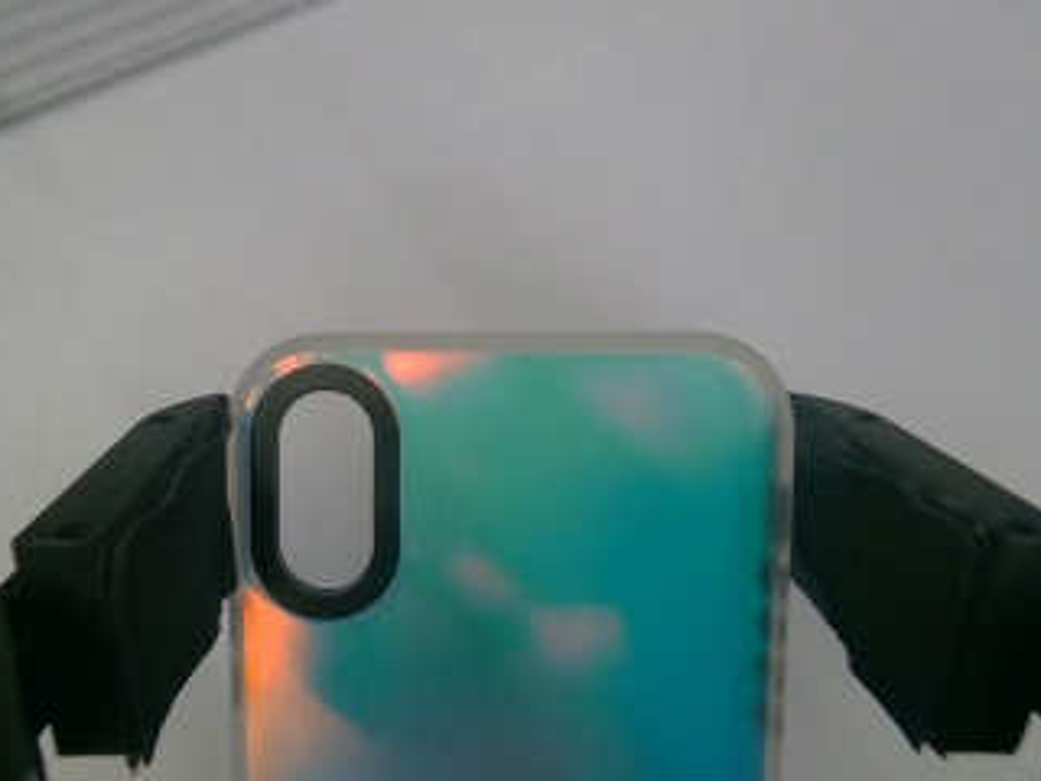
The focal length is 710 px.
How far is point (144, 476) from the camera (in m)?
0.07
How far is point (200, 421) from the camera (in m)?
0.08
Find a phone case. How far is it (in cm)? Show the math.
Pixel: (541, 642)
Edges: (242, 558), (785, 558)
Size in pixels = 785 − 242 = 543 px
Real size ≈ 6.8 cm
Depth = focal length × real size ÷ size in pixels = 710 × 6.8 ÷ 543 = 8.9 cm
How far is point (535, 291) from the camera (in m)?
0.18
